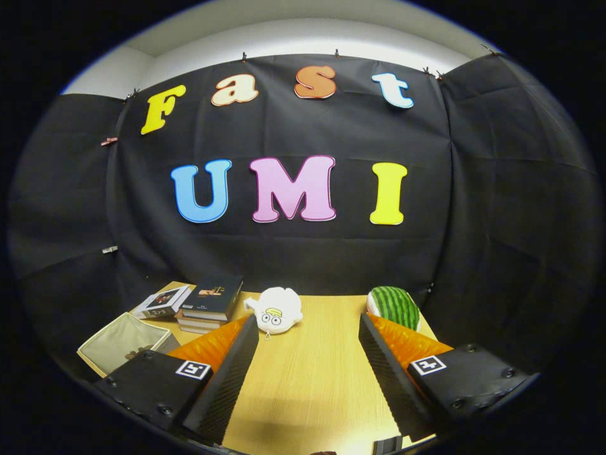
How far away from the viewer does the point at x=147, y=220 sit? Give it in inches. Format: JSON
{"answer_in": 34.5}
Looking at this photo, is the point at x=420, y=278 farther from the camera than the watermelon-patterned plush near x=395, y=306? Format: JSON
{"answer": true}
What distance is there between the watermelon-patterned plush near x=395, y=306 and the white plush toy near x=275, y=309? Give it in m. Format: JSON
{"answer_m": 0.350}
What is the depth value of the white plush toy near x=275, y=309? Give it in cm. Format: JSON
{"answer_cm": 57.5}
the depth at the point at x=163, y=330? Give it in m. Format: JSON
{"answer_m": 0.336}
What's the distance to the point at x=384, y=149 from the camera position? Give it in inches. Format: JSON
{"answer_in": 32.0}
